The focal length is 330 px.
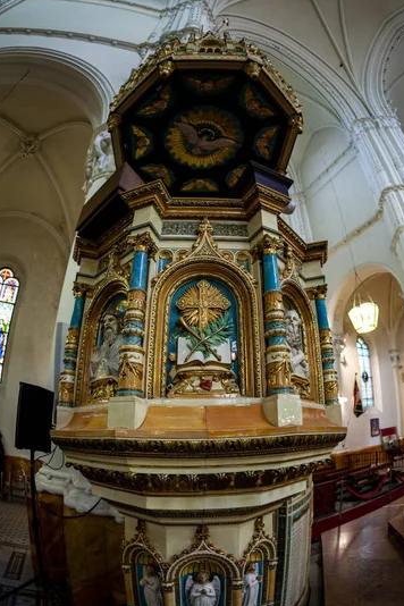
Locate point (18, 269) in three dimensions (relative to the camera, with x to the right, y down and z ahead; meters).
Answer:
(-7.10, -1.28, 12.74)

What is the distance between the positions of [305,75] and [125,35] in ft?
20.5

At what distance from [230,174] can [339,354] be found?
999 centimetres

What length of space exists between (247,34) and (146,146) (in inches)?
396

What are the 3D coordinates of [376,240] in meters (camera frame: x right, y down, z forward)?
(5.00, -1.79, 9.49)

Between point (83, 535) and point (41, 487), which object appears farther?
point (41, 487)

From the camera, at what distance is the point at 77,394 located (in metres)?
2.70

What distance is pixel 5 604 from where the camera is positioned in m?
3.11

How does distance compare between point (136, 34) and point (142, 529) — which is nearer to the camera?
point (142, 529)

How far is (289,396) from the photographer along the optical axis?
2.10 m

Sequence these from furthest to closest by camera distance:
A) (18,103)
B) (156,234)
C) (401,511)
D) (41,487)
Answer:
1. (18,103)
2. (401,511)
3. (41,487)
4. (156,234)

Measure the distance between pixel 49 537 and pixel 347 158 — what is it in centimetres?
1200

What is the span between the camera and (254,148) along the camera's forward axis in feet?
10.7

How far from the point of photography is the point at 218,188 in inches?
131

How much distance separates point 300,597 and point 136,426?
7.90 ft

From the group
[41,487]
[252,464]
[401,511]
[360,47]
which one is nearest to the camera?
[252,464]

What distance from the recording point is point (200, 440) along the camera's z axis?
1781mm

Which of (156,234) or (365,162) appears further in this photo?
(365,162)

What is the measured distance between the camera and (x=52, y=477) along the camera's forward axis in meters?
3.79

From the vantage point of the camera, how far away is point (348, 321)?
45.3 ft

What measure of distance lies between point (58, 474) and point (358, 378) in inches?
512

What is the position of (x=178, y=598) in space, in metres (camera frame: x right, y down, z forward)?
(-0.15, 1.86, 2.00)

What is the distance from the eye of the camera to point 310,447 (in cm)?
214
